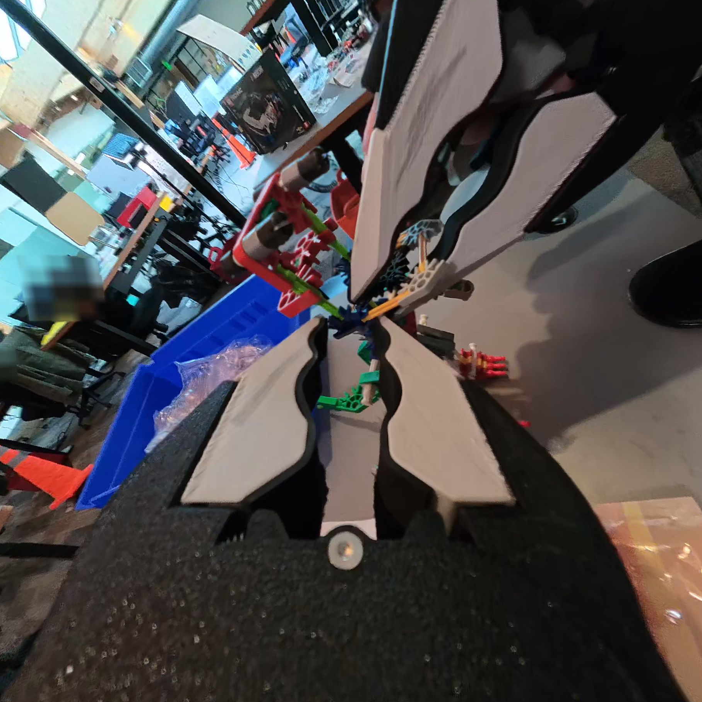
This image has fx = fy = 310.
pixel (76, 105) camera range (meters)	5.00
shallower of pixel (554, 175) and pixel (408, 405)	pixel (408, 405)
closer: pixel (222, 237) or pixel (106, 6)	pixel (222, 237)
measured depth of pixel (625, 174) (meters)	0.27
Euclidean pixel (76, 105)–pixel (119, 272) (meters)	5.51
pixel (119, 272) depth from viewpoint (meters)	1.90
